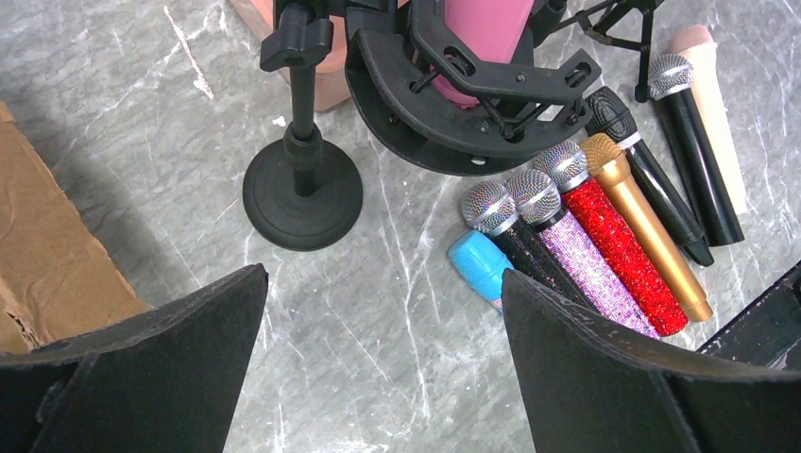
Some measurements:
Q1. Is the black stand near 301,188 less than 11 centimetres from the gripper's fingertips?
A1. no

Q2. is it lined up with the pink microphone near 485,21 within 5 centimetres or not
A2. no

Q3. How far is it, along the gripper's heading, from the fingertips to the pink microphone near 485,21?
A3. around 5.8 centimetres

